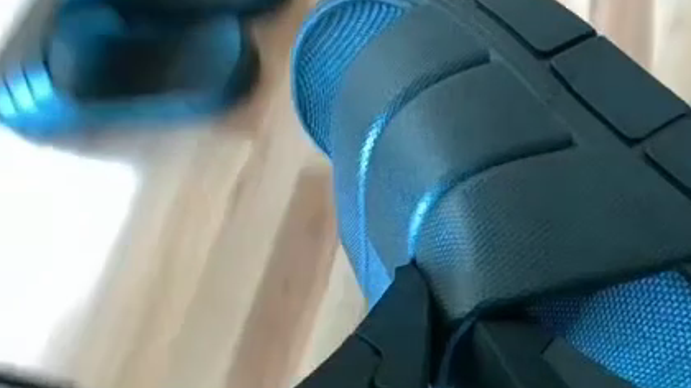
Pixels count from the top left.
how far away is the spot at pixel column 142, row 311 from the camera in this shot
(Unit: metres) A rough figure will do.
About 0.36 metres.
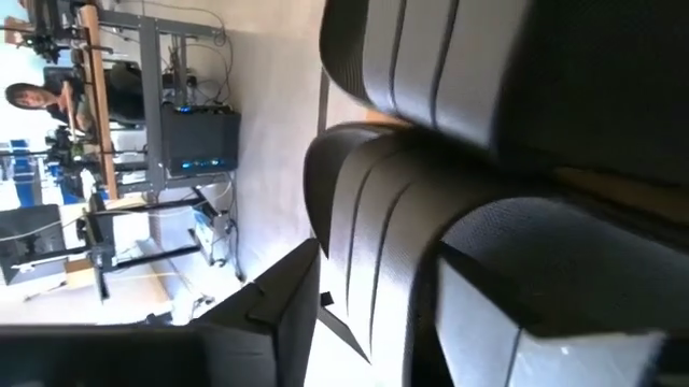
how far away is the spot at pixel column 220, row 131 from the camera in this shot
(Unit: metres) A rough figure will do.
About 2.77 metres.
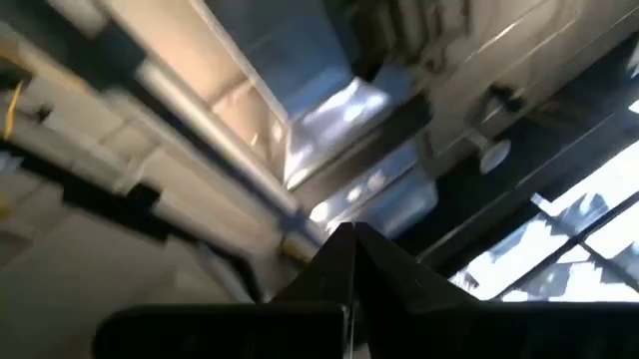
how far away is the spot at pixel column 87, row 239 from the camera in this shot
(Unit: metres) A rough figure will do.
About 2.51 metres.
